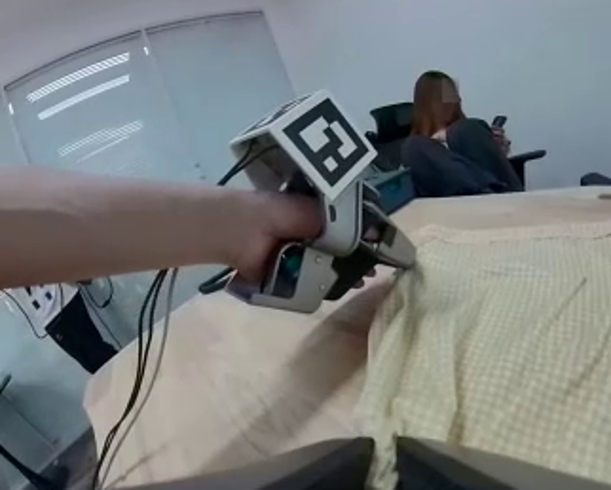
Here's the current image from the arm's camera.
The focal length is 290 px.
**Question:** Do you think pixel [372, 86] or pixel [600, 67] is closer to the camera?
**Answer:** In this photo, of pixel [372, 86] and pixel [600, 67], the one closer to the camera is pixel [600, 67].

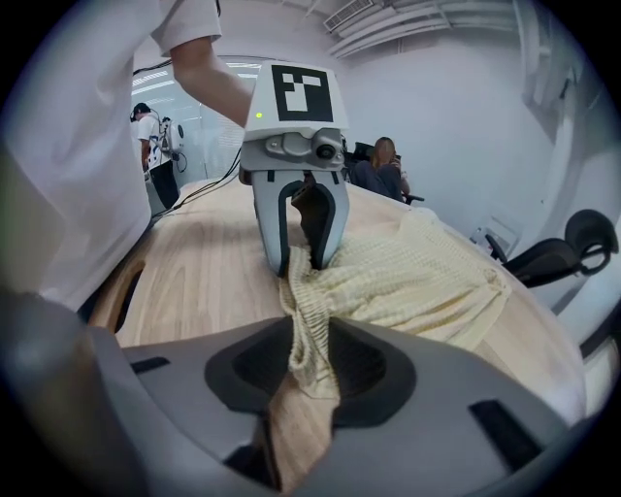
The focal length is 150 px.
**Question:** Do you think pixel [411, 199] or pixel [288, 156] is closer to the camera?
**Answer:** In this photo, of pixel [411, 199] and pixel [288, 156], the one closer to the camera is pixel [288, 156].

